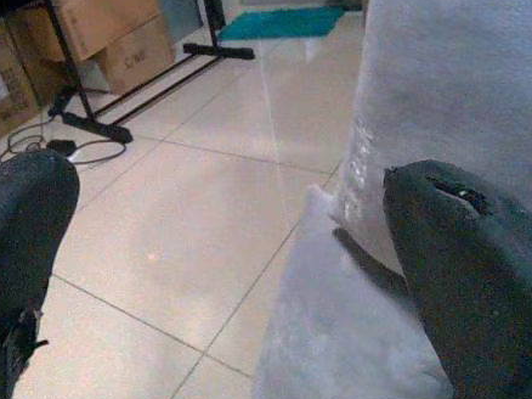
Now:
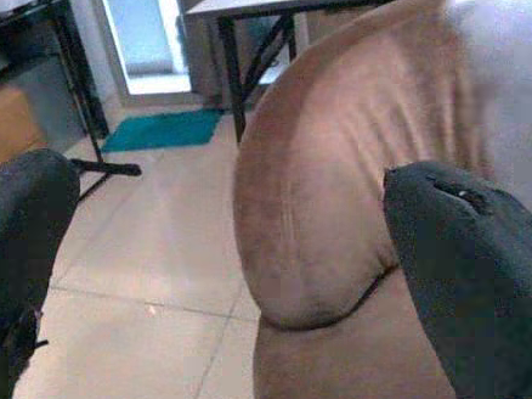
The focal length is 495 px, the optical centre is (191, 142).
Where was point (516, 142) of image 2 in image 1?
out of view
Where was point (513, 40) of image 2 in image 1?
out of view
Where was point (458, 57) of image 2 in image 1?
out of view
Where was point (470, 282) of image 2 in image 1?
on the gripper
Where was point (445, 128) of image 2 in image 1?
out of view
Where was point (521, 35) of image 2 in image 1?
out of view
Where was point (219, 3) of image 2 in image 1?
out of view
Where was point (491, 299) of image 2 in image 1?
on the gripper
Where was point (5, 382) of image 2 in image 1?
on the gripper
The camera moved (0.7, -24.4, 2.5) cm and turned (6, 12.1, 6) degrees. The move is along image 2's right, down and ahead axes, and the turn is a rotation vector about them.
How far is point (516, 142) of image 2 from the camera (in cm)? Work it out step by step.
Same point in image 1: out of view, so can't triangulate
Depth ~ 69.6 cm
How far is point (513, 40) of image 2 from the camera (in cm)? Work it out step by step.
Same point in image 1: out of view, so can't triangulate
Depth ~ 69.8 cm
